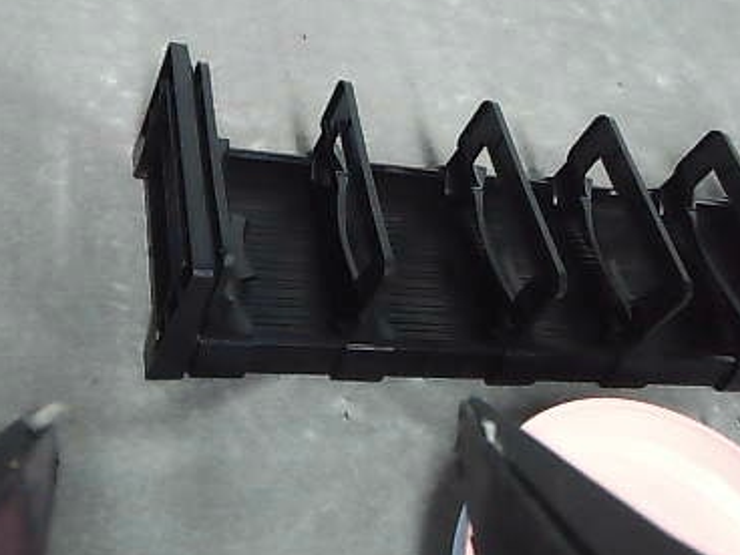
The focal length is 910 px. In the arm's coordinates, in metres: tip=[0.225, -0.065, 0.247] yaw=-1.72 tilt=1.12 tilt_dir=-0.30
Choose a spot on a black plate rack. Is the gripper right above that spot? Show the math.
Black plate rack: at (322, 262)
Going straight down, the gripper lands: below the image
Gap right in the image ≈ 0.092 m
Gap up in the image ≈ 0.214 m
Image right, in the arm's axes = (cos(yaw), sin(yaw)) = (cos(-1.72), sin(-1.72)) = (-0.149, -0.989)
Image up, in the arm's axes = (-sin(yaw), cos(yaw)) = (0.989, -0.149)
Move = gap right × image right + gap up × image up = 0.092 × (-0.149, -0.989) + 0.214 × (0.989, -0.149) = (0.198, -0.123) m
Target = tip + move = (0.225, -0.065) + (0.198, -0.123) = (0.423, -0.188) m
Length of the move = √(0.198² + (-0.123)²) = 0.233 m
Lined up (within 0.02 m)? 0.233 ≥ 0.02, so no
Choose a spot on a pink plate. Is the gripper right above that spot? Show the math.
Pink plate: at (672, 467)
Going straight down, the gripper lands: below the image
Gap right in the image ≈ 0.251 m
Gap up in the image ≈ 0.131 m
Image right, in the arm's axes = (cos(yaw), sin(yaw)) = (cos(-1.72), sin(-1.72)) = (-0.149, -0.989)
Image up, in the arm's axes = (-sin(yaw), cos(yaw)) = (0.989, -0.149)
Move = gap right × image right + gap up × image up = 0.251 × (-0.149, -0.989) + 0.131 × (0.989, -0.149) = (0.092, -0.268) m
Target = tip + move = (0.225, -0.065) + (0.092, -0.268) = (0.317, -0.333) m
Length of the move = √(0.092² + (-0.268)²) = 0.283 m
Lined up (within 0.02 m)? 0.283 ≥ 0.02, so no
